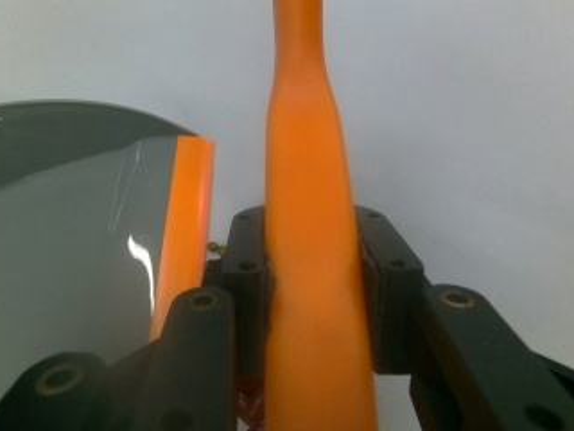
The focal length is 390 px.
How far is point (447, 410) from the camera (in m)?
0.062
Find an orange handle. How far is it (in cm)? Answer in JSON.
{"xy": [320, 378], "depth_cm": 7.4}
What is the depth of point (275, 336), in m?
0.081
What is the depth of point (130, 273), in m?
0.158
